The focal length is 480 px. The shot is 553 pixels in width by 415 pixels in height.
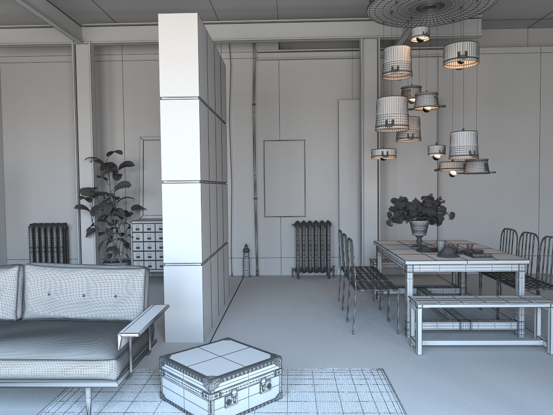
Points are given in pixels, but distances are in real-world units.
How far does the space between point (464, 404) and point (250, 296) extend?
12.5 feet

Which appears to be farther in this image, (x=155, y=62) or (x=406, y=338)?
(x=155, y=62)

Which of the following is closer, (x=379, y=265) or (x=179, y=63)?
(x=179, y=63)

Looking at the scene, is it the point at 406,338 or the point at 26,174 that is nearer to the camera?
the point at 406,338

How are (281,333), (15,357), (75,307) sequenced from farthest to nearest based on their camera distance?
(281,333)
(75,307)
(15,357)

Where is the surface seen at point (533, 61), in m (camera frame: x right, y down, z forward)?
(4.36, -2.47, 8.12)

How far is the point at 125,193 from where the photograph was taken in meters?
8.40

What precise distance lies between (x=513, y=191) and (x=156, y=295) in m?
6.14

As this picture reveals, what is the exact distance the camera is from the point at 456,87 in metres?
8.17

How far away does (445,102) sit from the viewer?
8.18 m

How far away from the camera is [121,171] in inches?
330

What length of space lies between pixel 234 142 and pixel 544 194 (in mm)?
5396

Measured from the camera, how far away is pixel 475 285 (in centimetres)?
739

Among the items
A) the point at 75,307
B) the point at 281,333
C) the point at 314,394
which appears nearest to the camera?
the point at 314,394

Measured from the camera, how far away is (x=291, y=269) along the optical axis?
330 inches

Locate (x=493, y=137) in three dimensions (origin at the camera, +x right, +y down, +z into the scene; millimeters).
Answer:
(3708, -1196, 8190)

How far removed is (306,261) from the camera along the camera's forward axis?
27.5ft

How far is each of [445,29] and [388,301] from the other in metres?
4.58

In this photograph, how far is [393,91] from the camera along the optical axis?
8199mm

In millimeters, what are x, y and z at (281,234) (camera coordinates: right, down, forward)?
(80, 466, 8354)

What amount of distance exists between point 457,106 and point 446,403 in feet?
19.7

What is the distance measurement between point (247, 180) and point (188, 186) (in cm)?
363

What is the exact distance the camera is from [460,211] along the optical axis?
8.26 meters
